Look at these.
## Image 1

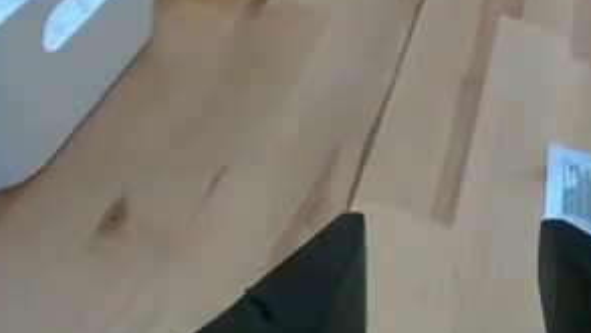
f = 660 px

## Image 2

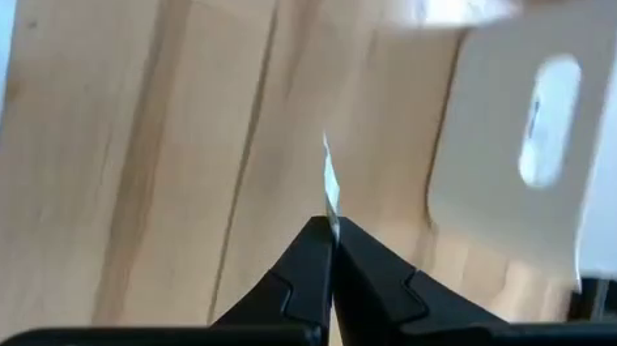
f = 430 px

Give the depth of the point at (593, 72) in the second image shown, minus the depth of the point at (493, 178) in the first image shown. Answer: -11.0 centimetres
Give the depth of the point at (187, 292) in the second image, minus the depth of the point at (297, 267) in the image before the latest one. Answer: 7.6 centimetres
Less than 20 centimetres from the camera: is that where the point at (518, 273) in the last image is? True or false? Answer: false
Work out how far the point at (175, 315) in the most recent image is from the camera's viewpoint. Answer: 16.0 centimetres
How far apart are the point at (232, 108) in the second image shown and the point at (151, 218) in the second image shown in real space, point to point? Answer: 5.0 centimetres
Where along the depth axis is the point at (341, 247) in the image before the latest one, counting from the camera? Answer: 9.3 centimetres
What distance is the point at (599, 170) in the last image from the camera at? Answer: 33.0 centimetres
